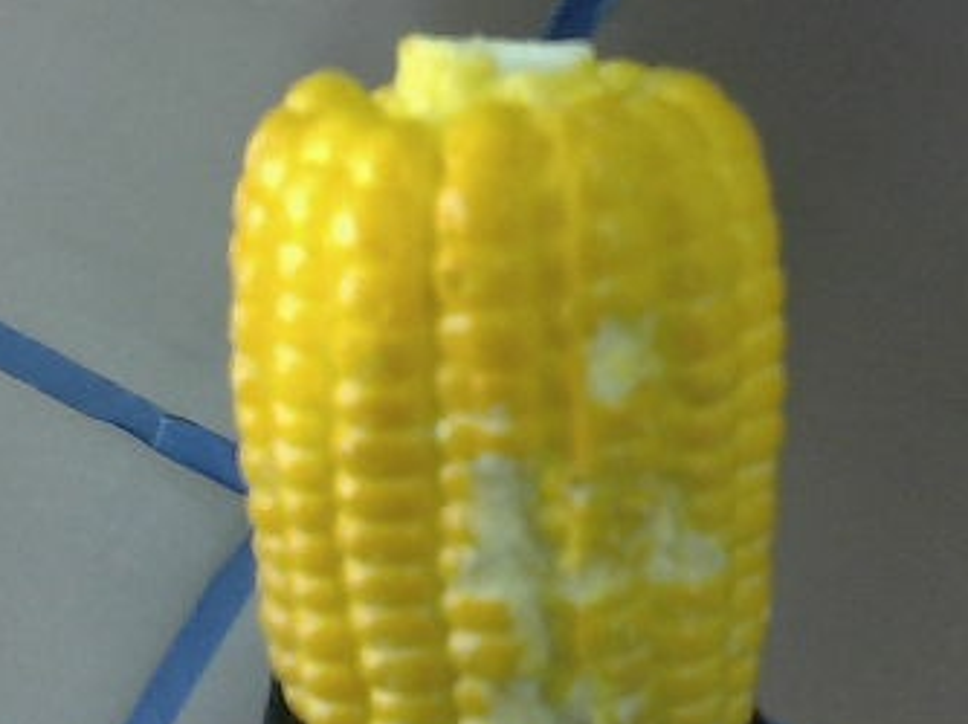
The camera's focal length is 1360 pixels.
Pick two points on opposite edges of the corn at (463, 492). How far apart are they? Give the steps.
Real size ≈ 5.0 cm
Edge pixels: (250, 492), (772, 492)
Apparent size = 772 - 250 = 522 px
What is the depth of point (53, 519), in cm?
28.4
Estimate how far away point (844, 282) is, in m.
0.266
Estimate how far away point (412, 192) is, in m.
0.118
